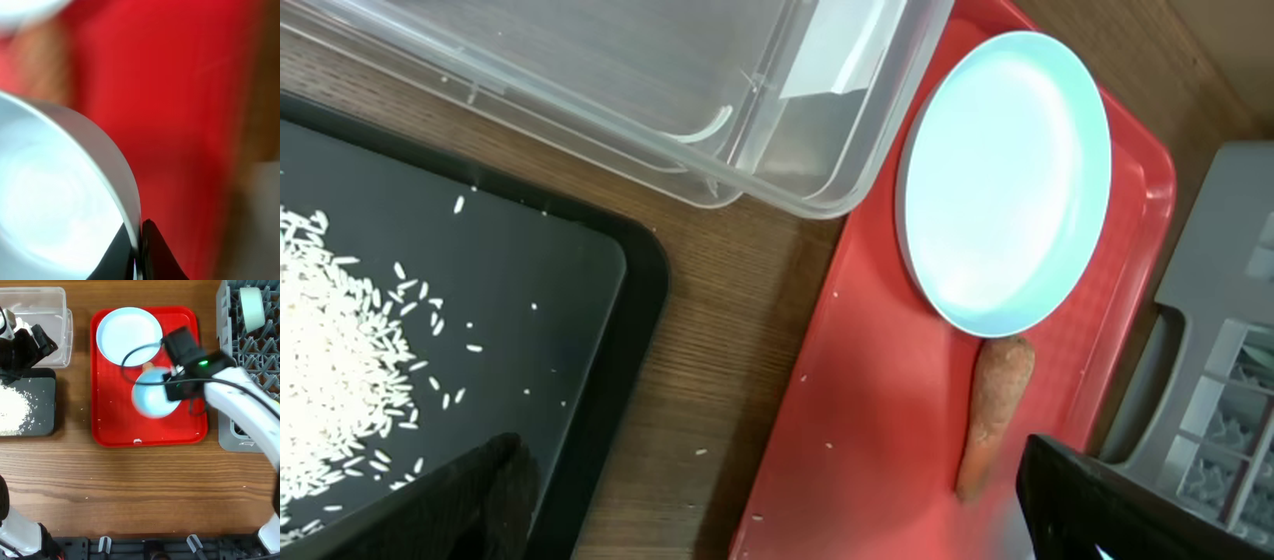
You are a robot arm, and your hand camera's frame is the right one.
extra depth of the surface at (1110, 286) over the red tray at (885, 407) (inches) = 3.6
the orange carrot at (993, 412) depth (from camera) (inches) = 13.2
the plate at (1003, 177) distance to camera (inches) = 12.9
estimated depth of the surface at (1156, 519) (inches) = 2.5
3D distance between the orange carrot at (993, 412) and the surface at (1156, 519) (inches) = 11.7
